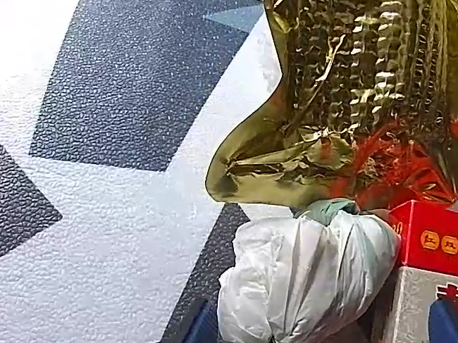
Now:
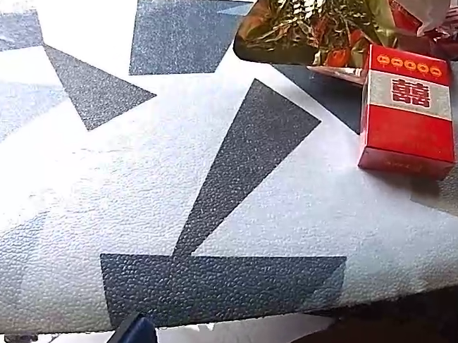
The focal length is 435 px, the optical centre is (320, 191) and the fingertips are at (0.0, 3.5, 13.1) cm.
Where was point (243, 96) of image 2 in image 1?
[202, 242]
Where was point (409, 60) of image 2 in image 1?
out of view
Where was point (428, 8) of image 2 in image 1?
out of view
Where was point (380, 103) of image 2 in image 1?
out of view
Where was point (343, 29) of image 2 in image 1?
[401, 155]
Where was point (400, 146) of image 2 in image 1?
out of view
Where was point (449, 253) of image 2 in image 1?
out of view
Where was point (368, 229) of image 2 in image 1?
out of view
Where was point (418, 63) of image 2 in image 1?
out of view
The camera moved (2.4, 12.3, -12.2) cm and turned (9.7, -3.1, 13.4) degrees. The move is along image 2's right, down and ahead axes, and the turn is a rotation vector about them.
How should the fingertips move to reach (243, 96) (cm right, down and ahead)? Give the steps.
Match in image 1: (202, 242)
Lens distortion: small
Corrected for the turn = (202, 242) rotated by (-9.7, 3.1, -13.4) degrees = (247, 342)
Disparity in y = 342 - 96 = 246 px
Pixels from centre = 342 - 191 = 151 px
Depth = (focal length × move down - pixels from centre × move ahead) / disparity = (435 × 12.3 - 151 × (-12.2)) / 246 = (5350.5 - (-1842.2)) / 246 = 7192.7 / 246 = 29.2 cm
Right of the camera ≈ -5.3 cm
Down from the camera ≈ -6.6 cm
From the fingertips = (right, down, depth) - fingertips = (-5.3, -6.6, 29.2) - (0.0, 3.5, 13.1) = (-5.3, -10.1, 16.1) cm
If I closed now, would that point be between the fingertips? no
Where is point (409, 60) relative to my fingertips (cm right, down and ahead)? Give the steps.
Match in image 1: out of view, so can't triangulate
Depth by eye ≈ 28.2 cm
Right of the camera ≈ 6.0 cm
Down from the camera ≈ -8.9 cm
From the fingertips = (right, down, depth) - fingertips = (6.0, -8.9, 28.2) - (0.0, 3.5, 13.1) = (6.0, -12.4, 15.1) cm
If I closed now, would that point be between the fingertips? no
